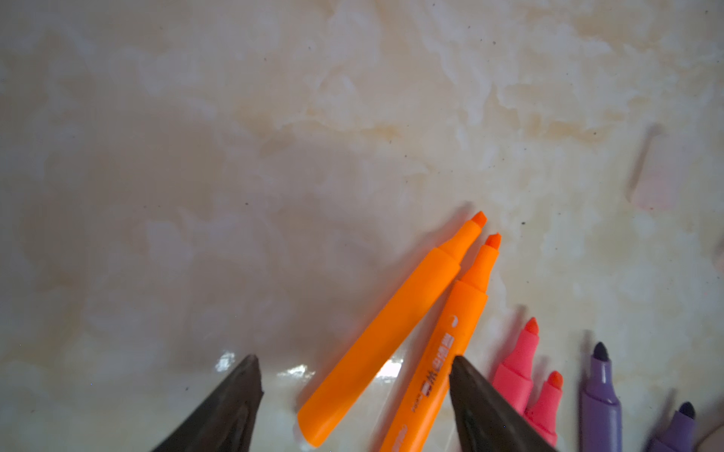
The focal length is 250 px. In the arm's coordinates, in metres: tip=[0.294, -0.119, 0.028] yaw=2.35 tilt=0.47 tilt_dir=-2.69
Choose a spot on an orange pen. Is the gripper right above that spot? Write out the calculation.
Orange pen: pixel (328, 405)
Spot straight below the gripper: (341, 341)
Gap right in the picture ≈ -0.007 m
Gap up in the picture ≈ -0.021 m
Picture right, in the arm's axes = (cos(yaw), sin(yaw)) = (cos(2.35), sin(2.35)) = (-0.703, 0.711)
Picture up, in the arm's axes = (-sin(yaw), cos(yaw)) = (-0.711, -0.703)
Move = gap right * picture right + gap up * picture up = -0.007 * (-0.703, 0.711) + (-0.021) * (-0.711, -0.703) = (0.020, 0.010) m
Goal = tip + move = (0.294, -0.119) + (0.020, 0.010) = (0.314, -0.109) m
Length of the move = sqrt(0.020^2 + 0.010^2) = 0.022 m
Lined up (within 0.02 m)? 0.022 >= 0.02, so no
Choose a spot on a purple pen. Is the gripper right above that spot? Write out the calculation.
Purple pen: pixel (599, 400)
Spot straight below the gripper: (341, 341)
Gap right in the picture ≈ 0.135 m
Gap up in the picture ≈ -0.036 m
Picture right, in the arm's axes = (cos(yaw), sin(yaw)) = (cos(2.35), sin(2.35)) = (-0.703, 0.711)
Picture up, in the arm's axes = (-sin(yaw), cos(yaw)) = (-0.711, -0.703)
Move = gap right * picture right + gap up * picture up = 0.135 * (-0.703, 0.711) + (-0.036) * (-0.711, -0.703) = (-0.069, 0.121) m
Goal = tip + move = (0.294, -0.119) + (-0.069, 0.121) = (0.225, 0.002) m
Length of the move = sqrt((-0.069)^2 + 0.121^2) = 0.139 m
Lined up (within 0.02 m)? 0.139 >= 0.02, so no
